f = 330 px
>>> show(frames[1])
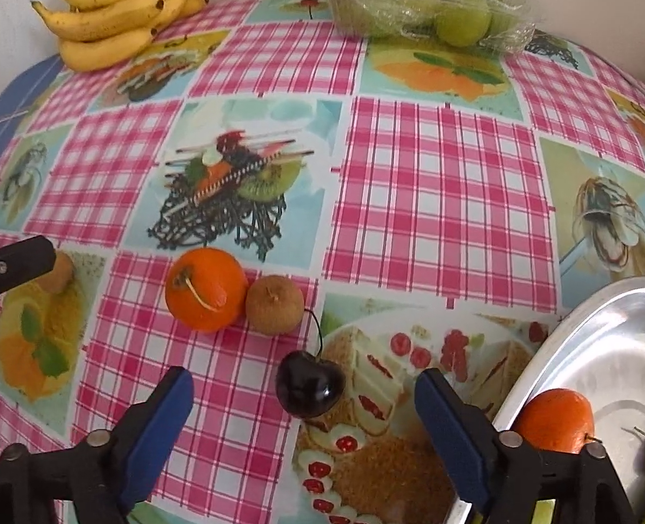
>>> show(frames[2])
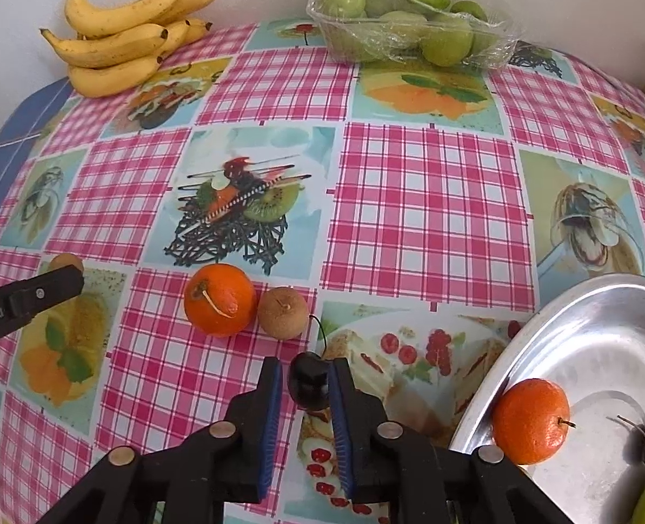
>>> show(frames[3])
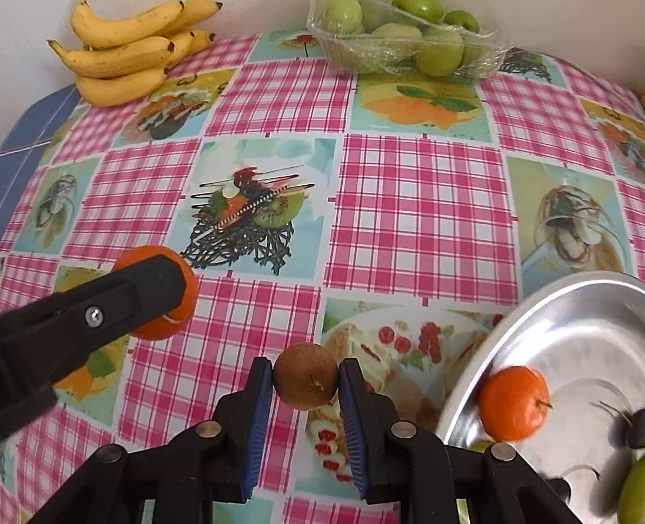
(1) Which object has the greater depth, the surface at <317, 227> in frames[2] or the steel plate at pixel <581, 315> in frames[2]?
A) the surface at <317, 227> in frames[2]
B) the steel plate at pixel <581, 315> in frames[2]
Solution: A
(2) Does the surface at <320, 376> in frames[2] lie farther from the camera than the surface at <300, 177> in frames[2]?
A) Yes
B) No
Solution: B
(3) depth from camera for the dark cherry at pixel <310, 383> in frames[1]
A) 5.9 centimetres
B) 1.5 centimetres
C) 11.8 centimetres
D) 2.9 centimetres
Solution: C
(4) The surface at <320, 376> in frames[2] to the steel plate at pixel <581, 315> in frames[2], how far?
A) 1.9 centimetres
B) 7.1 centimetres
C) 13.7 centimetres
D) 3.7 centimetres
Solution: C
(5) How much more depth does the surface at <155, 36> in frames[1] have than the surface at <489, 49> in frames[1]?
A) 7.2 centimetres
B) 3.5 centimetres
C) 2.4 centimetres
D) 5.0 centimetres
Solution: D
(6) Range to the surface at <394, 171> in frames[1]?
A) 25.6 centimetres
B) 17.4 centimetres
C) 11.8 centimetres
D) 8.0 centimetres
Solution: B
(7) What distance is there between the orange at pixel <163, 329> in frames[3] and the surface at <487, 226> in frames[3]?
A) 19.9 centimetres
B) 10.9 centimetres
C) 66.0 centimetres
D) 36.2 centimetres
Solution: A
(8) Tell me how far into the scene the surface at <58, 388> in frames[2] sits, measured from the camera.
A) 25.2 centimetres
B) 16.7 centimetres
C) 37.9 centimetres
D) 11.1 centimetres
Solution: B
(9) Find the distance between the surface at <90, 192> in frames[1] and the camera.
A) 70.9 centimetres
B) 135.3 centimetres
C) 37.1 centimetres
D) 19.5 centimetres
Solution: D
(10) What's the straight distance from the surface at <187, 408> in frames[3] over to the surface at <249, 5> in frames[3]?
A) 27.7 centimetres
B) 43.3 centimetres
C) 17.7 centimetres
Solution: B
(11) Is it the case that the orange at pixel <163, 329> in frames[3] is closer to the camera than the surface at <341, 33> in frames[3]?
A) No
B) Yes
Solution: B
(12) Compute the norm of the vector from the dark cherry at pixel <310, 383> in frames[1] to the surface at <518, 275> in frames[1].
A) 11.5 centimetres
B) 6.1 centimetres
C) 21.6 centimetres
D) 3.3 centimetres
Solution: A
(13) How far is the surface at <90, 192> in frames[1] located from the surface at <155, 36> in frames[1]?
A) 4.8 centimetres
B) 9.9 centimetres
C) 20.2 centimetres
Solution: C
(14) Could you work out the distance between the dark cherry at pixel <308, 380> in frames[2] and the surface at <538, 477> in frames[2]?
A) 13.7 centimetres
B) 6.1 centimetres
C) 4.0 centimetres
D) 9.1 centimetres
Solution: A
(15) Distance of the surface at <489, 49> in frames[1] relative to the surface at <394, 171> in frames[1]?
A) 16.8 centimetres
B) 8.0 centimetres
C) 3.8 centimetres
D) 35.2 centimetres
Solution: A
